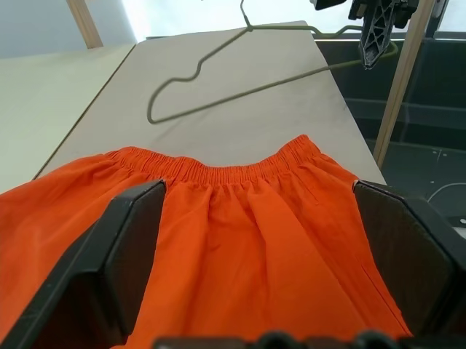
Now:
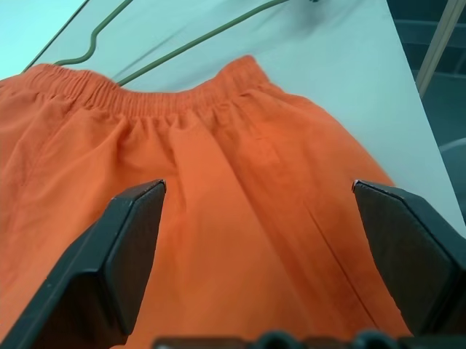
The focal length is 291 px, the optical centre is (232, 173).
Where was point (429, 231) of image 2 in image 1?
on the gripper
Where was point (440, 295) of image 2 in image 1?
on the gripper
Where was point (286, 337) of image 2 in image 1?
on the gripper
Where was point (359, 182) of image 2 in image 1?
on the gripper
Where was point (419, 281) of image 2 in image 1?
on the gripper
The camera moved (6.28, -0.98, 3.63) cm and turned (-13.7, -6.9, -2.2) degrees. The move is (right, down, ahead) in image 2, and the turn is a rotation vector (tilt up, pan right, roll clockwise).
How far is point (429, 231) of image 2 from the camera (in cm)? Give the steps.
In image 1: it moves with the camera, so can't triangulate
Estimated depth: about 6.7 cm
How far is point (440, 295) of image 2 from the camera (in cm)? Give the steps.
In image 1: it moves with the camera, so can't triangulate
Estimated depth: about 6.4 cm
